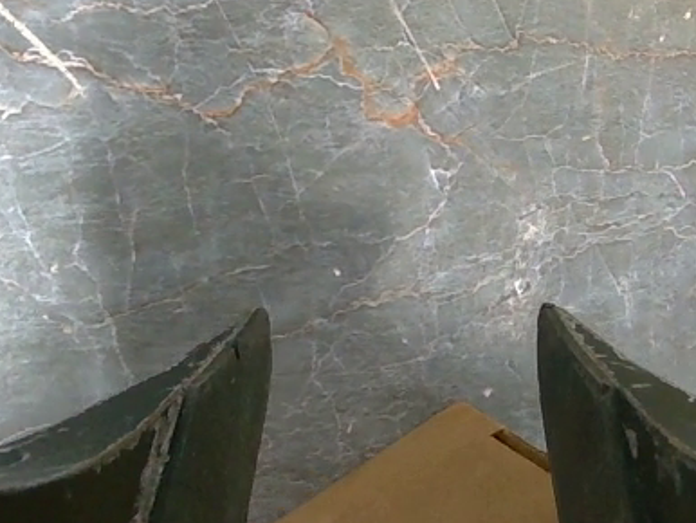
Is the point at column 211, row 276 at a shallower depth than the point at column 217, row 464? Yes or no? No
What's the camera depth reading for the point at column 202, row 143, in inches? The point at column 202, row 143 sits about 7 in away.
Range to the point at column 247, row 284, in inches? 7 in.
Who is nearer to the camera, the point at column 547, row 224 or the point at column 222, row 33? The point at column 222, row 33 is the nearer one.
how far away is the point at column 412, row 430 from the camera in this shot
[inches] The point at column 412, row 430 sits about 8 in away.
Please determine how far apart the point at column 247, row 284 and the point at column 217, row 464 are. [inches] Roughly 3 in.
